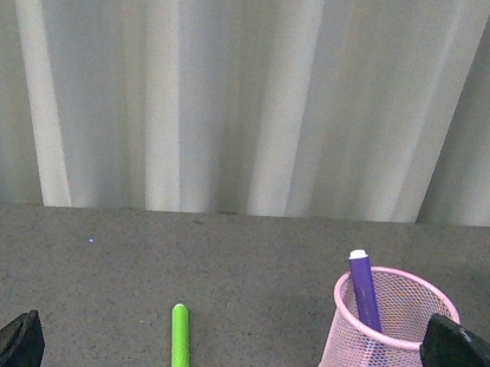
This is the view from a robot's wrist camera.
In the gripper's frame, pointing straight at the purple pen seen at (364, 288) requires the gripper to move down.
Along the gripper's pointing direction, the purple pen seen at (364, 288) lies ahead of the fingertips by 22 centimeters.
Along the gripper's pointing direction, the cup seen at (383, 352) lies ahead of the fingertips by 17 centimeters.
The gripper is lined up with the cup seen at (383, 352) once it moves 13 centimeters right and 17 centimeters down.
